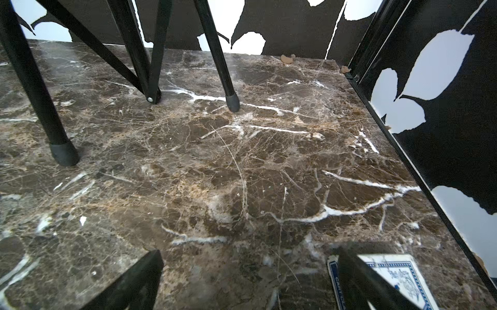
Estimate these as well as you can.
* **side shift to align with the small patterned card (centimetres):** 12.4 to the right
* **the small patterned card distance from lens (centimetres):** 14.4
* **wrist-cam vertical offset from the gripper axis to the small patterned card (centimetres):** 5.1 down
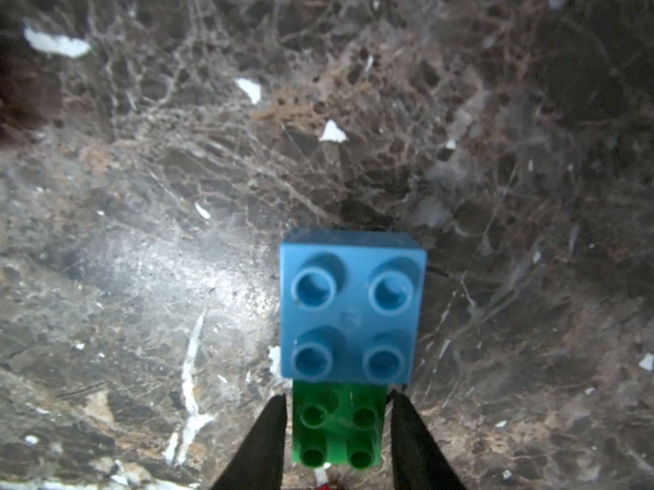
* **side shift to align with the blue brick seen at (351,276) (centimetres):** 0.3 to the right
* **the blue brick seen at (351,276) distance from lens (centimetres):** 6.1
* **wrist-cam vertical offset from the gripper axis to the blue brick seen at (351,276) (centimetres):** 5.6 up
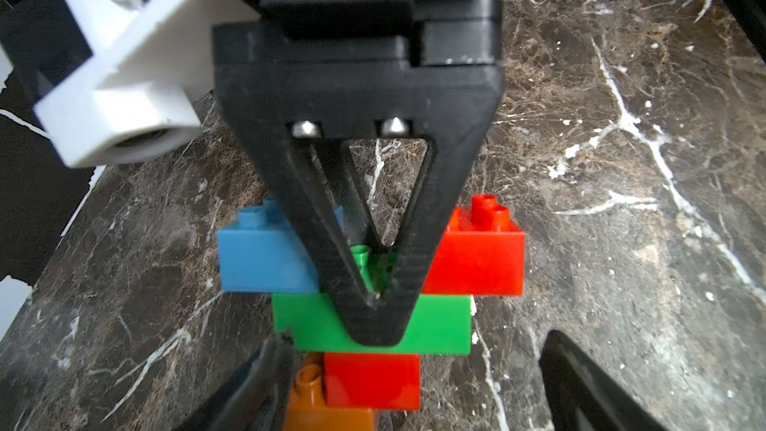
* **side shift to align with the blue brick seen at (265,261) (centimetres):** 4.6 to the left
* **the blue brick seen at (265,261) distance from lens (centimetres):** 9.2
* **wrist-cam vertical offset from the gripper axis to the blue brick seen at (265,261) (centimetres):** 2.4 up
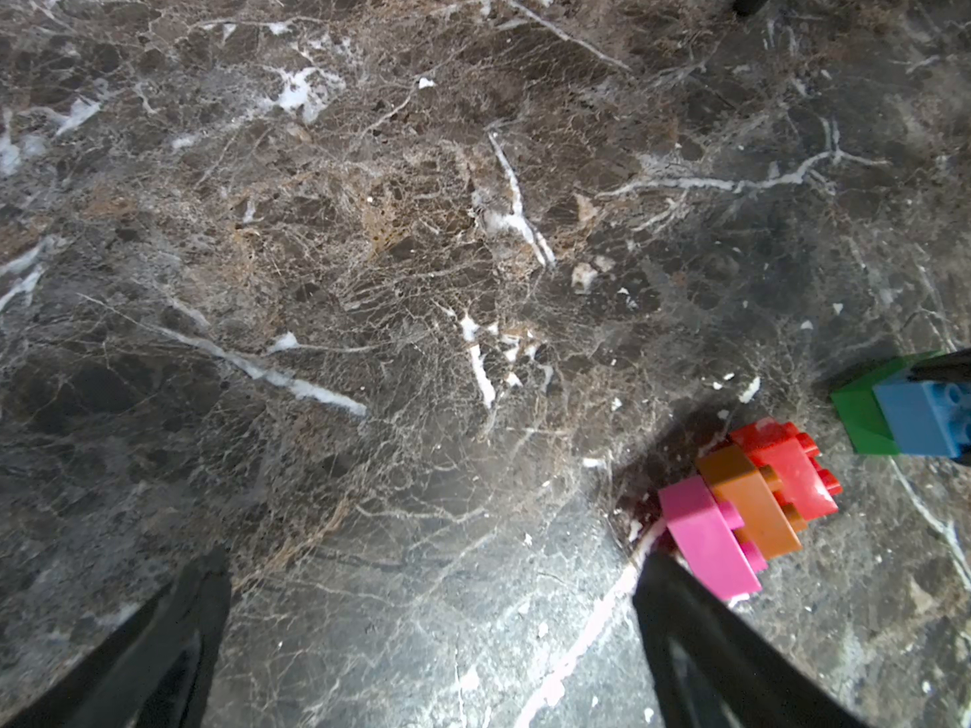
* **side shift to align with the blue brick seen at (938,416) (centimetres):** 22.4 to the right
* **the blue brick seen at (938,416) distance from lens (centimetres):** 19.5
